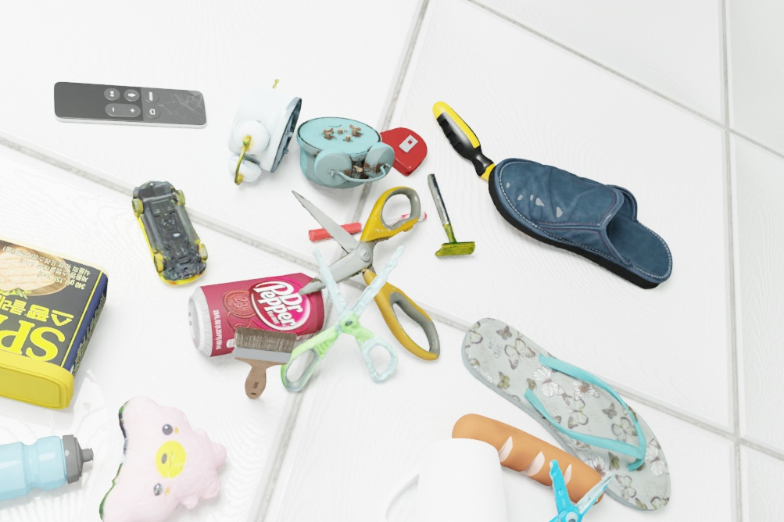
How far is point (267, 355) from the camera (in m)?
0.582
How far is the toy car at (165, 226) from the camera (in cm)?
67.4
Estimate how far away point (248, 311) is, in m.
0.619
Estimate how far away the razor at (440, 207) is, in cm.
80.7
